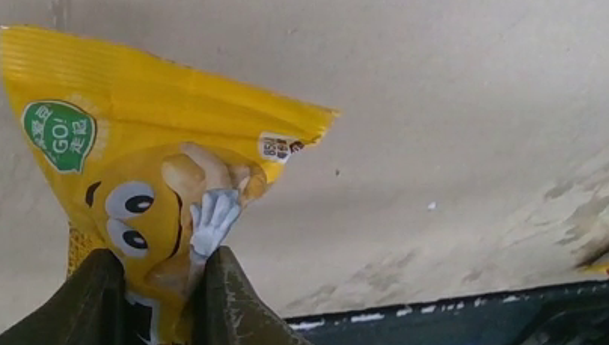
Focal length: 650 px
I want the depth gap: how far behind pixel column 143, row 115 is pixel column 585, row 45 (inches)? 6
I want the depth gap: how far behind pixel column 264, row 130 is pixel column 303, row 249 (inches)? 8
I want the depth gap: how far behind pixel column 168, row 344 is pixel column 20, row 213 (inches)? 4
So how far away from us is pixel column 433, row 30 in this picture (inches)? 9
